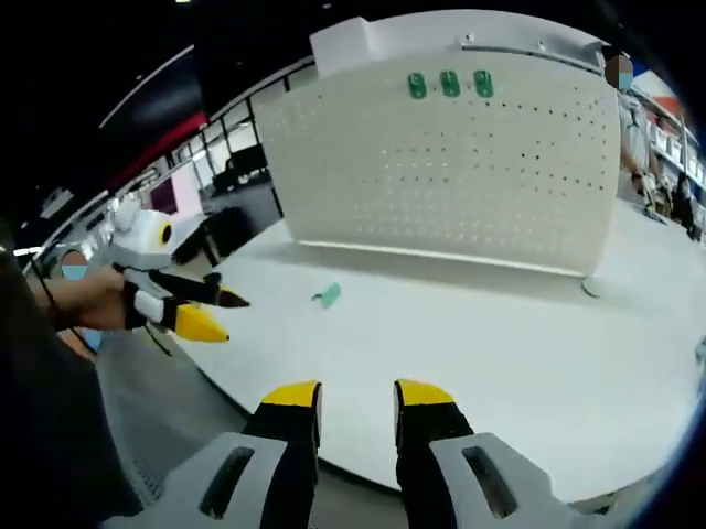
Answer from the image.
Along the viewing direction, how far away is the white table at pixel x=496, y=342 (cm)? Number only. 25.2
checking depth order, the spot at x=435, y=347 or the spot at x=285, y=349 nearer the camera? spot at x=435, y=347
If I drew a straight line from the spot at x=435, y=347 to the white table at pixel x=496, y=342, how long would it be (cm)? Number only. 8.4
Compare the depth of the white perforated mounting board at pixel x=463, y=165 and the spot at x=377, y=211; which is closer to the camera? white perforated mounting board at pixel x=463, y=165
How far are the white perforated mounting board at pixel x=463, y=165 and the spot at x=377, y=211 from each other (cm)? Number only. 18.5
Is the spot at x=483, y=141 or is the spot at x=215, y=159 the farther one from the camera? spot at x=215, y=159
